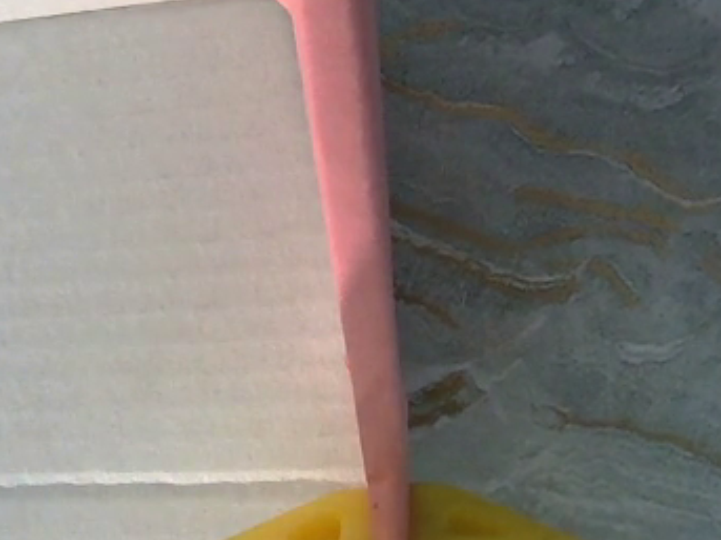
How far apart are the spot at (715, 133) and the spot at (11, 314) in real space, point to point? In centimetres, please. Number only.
10.7
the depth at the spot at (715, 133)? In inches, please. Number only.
4.4
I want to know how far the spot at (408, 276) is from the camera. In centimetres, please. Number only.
11.9
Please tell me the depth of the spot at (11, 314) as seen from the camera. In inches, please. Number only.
5.0
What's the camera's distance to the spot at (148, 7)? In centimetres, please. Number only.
12.1
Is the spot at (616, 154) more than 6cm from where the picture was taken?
yes
